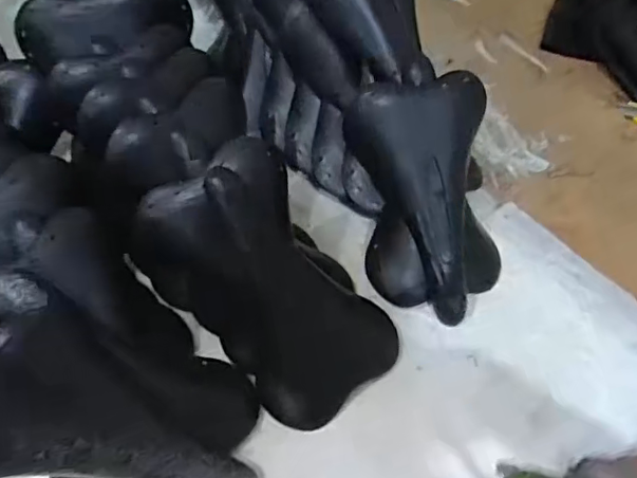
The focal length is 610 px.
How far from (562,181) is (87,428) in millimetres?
579

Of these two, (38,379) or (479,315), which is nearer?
(38,379)

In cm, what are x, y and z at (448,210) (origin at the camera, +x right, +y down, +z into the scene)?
(13.4, -2.9, 62.4)

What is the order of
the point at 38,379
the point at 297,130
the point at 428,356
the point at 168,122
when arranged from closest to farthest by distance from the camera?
the point at 38,379
the point at 168,122
the point at 428,356
the point at 297,130

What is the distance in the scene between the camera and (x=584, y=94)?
83.4 centimetres

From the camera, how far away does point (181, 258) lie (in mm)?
595

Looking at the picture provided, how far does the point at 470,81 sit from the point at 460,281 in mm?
207

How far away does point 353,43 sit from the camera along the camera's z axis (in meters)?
0.635

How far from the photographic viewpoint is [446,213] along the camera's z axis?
623 millimetres

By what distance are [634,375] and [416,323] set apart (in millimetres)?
229

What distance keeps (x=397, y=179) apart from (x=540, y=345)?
0.234 m

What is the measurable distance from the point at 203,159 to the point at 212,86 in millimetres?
81

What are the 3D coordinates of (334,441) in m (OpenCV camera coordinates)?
(0.015, 0.194, 0.581)

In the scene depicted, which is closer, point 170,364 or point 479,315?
point 170,364

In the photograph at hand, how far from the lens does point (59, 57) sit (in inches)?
23.12

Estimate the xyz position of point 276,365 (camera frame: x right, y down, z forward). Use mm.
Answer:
(-41, 123, 593)

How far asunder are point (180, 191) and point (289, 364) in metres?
0.197

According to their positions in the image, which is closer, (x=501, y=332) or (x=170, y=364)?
(x=170, y=364)

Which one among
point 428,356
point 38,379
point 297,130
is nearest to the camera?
point 38,379

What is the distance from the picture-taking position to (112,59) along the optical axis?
590mm

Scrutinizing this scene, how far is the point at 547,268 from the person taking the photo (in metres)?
0.685

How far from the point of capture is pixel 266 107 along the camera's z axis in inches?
29.08

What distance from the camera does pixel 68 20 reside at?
0.592 m
